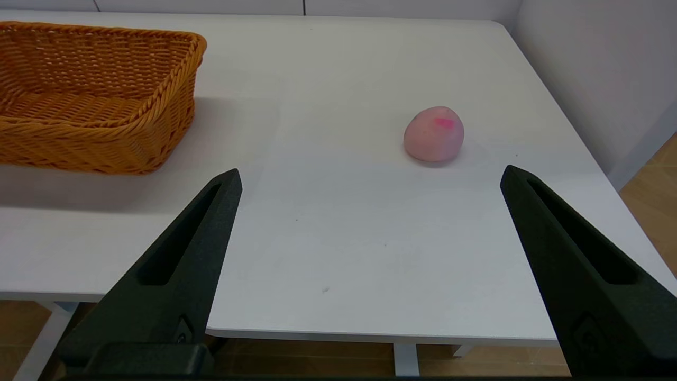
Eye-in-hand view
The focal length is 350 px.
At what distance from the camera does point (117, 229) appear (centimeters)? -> ~27.3 centimeters.
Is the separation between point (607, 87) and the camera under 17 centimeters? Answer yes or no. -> No.
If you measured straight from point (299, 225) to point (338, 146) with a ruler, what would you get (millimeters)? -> ~109 millimeters.
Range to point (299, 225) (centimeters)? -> ~28.4 centimeters.
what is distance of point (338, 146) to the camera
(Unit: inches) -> ~13.9 inches.
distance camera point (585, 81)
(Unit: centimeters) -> ~39.3 centimeters.
